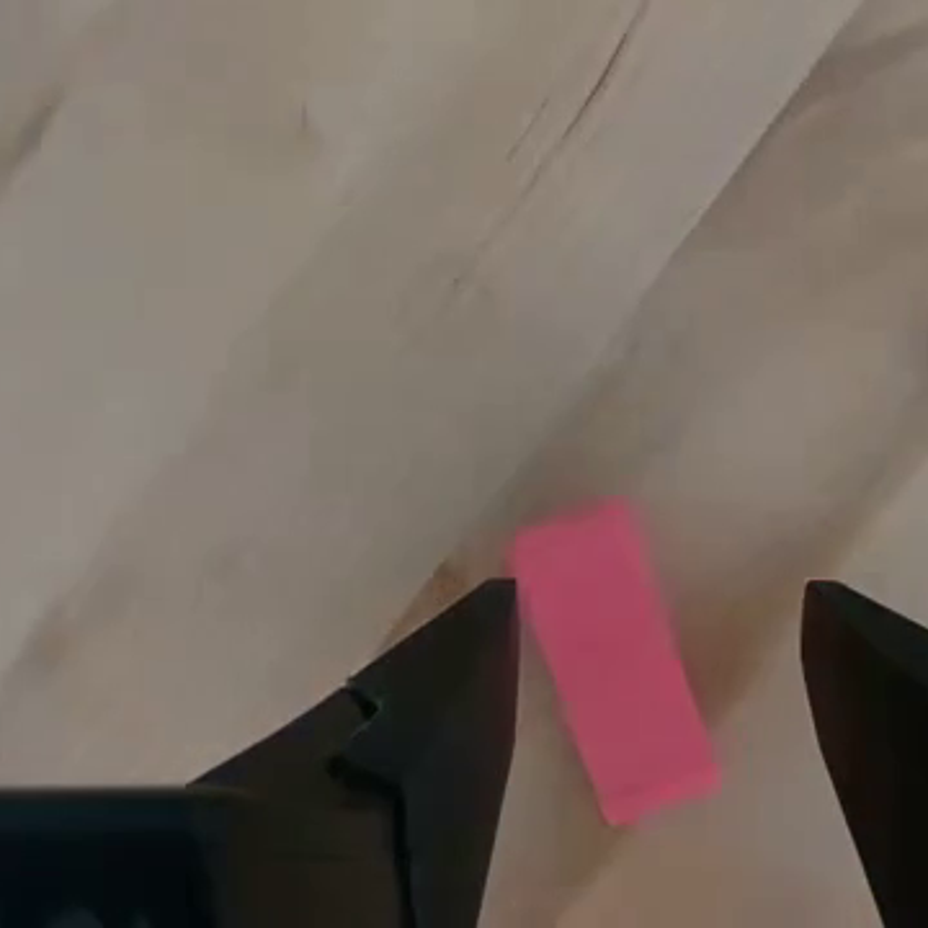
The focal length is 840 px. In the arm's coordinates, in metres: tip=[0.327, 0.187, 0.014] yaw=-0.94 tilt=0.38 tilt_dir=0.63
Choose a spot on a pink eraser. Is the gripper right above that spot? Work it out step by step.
Pink eraser: pixel (612, 661)
Where the gripper would land: (658, 591)
Gap right in the picture ≈ -0.007 m
Gap up in the picture ≈ -0.011 m
Picture right, in the arm's axes = (cos(yaw), sin(yaw)) = (cos(-0.94), sin(-0.94)) = (0.590, -0.808)
Picture up, in the arm's axes = (-sin(yaw), cos(yaw)) = (0.808, 0.590)
Move = gap right × picture right + gap up × picture up = -0.007 × (0.590, -0.808) + (-0.011) × (0.808, 0.590) = (-0.013, -0.001) m
Target = tip + move = (0.327, 0.187) + (-0.013, -0.001) = (0.314, 0.186) m
Length of the move = √((-0.013)² + (-0.001)²) = 0.013 m
Lined up (within 0.02 m)? 0.013 < 0.02, so yes
